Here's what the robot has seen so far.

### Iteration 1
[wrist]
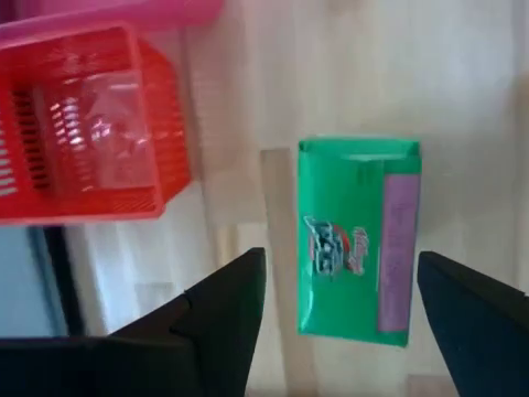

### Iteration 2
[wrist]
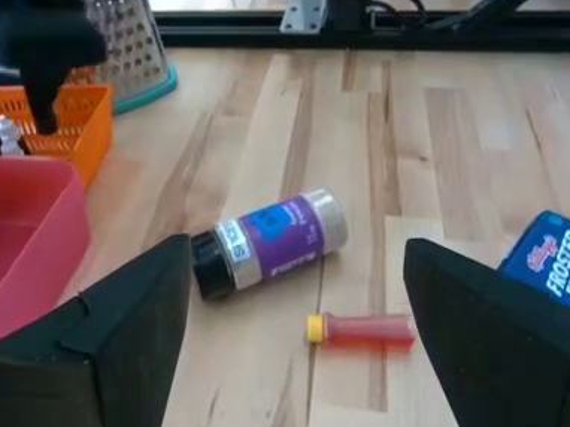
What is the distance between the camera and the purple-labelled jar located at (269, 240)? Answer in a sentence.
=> The purple-labelled jar located at (269, 240) sits 32.1 centimeters from the camera.
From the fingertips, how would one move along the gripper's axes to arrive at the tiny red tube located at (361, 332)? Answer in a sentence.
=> In the tool frame, the tiny red tube located at (361, 332) is offset from the fingertips by 5.5 centimeters to the right, 13.9 centimeters down and 15.0 centimeters forward.
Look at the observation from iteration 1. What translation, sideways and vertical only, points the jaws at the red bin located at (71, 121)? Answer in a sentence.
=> To face the red bin located at (71, 121) head-on, the hand should translate 19.8 centimeters to the left and 2.0 centimeters up.
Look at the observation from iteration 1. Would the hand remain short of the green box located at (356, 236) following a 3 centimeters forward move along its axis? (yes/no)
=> no
